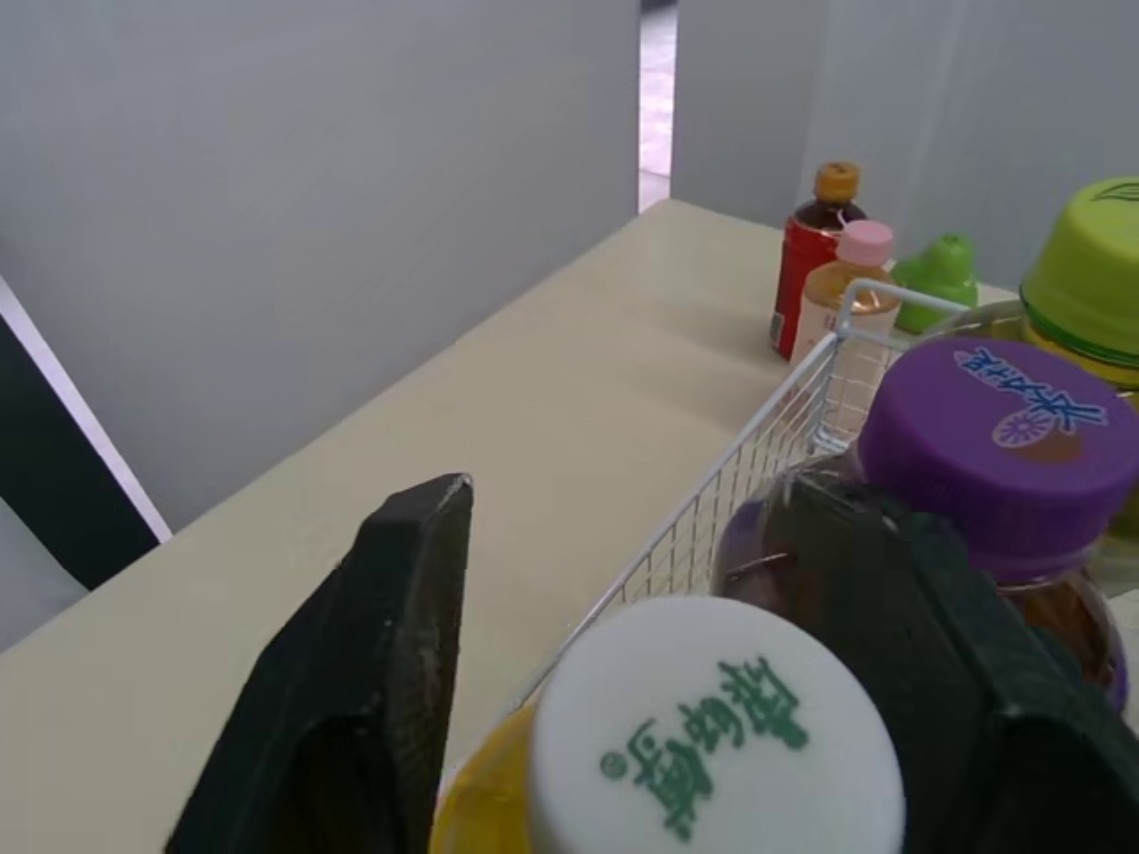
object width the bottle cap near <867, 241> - 3.0 cm
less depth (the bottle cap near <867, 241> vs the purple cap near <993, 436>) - the purple cap
